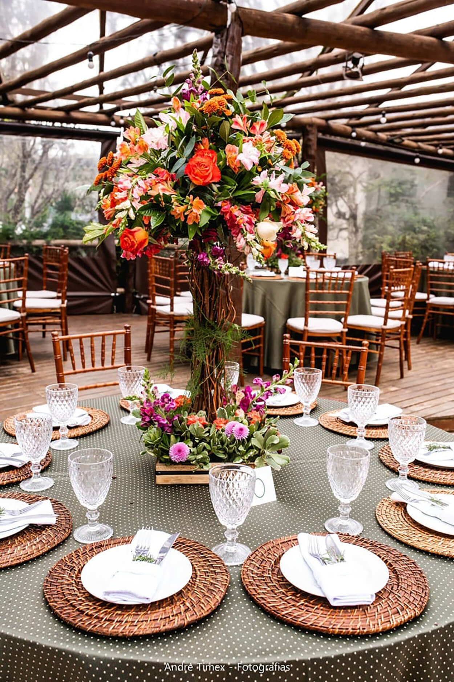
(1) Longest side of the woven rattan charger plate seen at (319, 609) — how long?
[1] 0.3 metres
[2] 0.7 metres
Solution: 1
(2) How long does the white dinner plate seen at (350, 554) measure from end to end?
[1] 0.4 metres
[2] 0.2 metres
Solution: 2
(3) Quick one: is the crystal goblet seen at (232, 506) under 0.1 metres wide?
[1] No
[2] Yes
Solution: 2
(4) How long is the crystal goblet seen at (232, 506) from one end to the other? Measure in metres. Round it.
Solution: 0.2 metres
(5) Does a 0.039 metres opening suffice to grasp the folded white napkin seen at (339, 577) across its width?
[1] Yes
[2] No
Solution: 2
